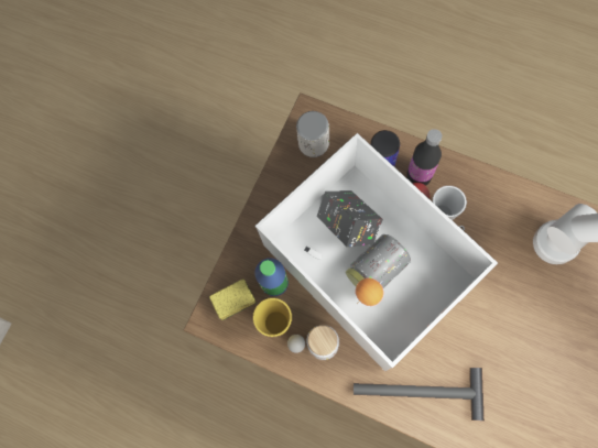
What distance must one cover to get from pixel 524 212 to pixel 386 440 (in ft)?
3.17

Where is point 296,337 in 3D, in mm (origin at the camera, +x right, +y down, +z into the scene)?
(-5, 251, 1364)

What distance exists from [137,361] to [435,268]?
3.917 feet

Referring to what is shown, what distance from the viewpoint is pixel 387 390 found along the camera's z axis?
1.33 m

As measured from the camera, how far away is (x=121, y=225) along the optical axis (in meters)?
2.28

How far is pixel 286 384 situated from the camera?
6.862 feet

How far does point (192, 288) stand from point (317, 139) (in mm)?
989

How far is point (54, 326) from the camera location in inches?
86.15

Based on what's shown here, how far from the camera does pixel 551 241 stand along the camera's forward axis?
1374mm

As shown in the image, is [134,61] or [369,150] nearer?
[369,150]

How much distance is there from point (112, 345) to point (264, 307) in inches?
40.16

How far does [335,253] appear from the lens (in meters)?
1.45

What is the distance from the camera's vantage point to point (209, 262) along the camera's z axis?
2225mm

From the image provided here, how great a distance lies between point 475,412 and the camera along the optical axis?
1312mm

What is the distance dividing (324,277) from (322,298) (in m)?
0.12

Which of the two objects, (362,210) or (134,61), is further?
(134,61)

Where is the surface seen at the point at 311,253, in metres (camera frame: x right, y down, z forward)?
(0.028, 0.069, 1.439)

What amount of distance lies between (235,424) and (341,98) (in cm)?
125.7

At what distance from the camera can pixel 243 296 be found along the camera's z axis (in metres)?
1.39

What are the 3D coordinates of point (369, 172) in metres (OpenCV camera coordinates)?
(0.165, -0.121, 1.452)
